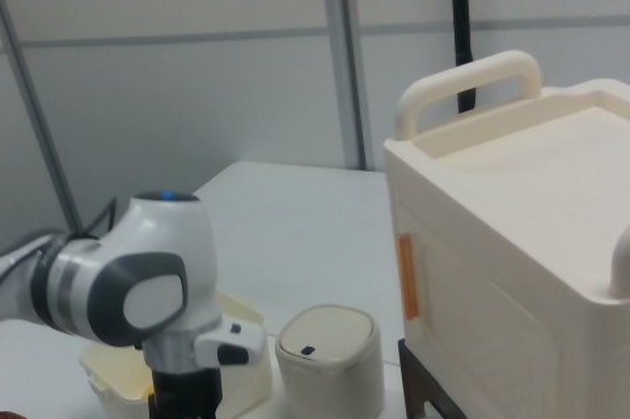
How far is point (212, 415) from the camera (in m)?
0.848
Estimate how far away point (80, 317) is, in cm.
71.6
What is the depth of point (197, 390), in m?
0.829
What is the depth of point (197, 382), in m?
0.826
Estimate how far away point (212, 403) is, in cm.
84.5
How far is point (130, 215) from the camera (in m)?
0.756
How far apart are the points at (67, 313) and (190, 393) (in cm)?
17.0
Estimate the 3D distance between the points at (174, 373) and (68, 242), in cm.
18.4
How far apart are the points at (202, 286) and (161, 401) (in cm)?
13.9
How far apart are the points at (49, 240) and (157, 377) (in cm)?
18.2
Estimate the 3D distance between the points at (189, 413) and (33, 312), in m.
0.193
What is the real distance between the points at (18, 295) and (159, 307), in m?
0.144
